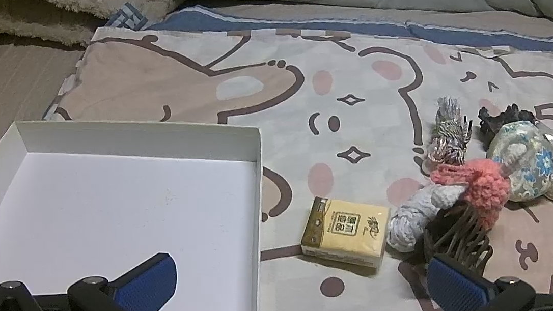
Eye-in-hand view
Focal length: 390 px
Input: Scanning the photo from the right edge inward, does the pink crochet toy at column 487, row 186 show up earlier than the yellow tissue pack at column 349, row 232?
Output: Yes
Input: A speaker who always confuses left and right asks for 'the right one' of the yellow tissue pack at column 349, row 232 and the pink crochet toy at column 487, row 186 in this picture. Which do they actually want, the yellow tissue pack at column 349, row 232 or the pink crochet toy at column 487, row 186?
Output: The yellow tissue pack
